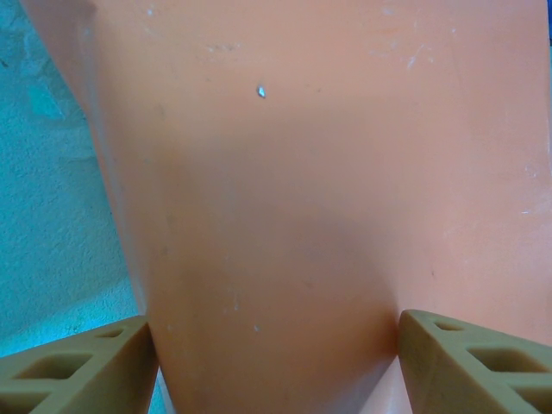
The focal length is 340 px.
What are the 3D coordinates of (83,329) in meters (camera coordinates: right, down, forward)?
(-0.062, 0.041, 0.109)

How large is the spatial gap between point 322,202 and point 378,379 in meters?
0.057

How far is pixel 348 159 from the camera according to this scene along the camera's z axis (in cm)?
10.5

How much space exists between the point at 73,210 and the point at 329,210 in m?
0.080

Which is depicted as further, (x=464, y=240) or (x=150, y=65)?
(x=464, y=240)

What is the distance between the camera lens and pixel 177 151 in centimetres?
8.6

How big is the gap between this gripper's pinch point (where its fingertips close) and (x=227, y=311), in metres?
0.015

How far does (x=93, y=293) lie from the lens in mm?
110

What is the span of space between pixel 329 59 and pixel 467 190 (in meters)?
0.080

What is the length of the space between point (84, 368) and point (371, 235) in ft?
0.271

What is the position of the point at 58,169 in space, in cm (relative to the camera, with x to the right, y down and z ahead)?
(-6.6, -1.1, 10.2)

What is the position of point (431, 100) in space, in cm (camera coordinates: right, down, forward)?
(6.1, -4.0, 12.7)

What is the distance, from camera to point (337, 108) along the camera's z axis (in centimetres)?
10.5

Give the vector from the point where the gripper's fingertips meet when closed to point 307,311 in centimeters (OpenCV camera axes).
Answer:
(0.9, -0.4, 0.1)

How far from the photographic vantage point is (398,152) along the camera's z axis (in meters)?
0.117

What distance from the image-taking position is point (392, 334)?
10.5 cm

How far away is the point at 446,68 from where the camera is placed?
13.2cm

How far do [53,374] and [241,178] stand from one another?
6.2 centimetres

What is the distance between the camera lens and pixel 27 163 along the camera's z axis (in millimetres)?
98

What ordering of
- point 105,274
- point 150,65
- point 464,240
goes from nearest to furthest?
point 150,65, point 105,274, point 464,240

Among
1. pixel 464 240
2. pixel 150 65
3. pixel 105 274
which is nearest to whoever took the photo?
pixel 150 65

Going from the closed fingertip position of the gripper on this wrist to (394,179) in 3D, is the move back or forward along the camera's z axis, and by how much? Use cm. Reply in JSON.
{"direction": "forward", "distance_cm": 2.1}

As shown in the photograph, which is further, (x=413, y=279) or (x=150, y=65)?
(x=413, y=279)

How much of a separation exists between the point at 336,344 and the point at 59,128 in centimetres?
10.6

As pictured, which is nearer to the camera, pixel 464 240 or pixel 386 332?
pixel 386 332

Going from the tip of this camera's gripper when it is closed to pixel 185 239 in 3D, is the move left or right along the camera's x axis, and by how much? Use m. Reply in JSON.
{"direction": "left", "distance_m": 0.023}

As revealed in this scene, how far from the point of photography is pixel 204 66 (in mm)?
91
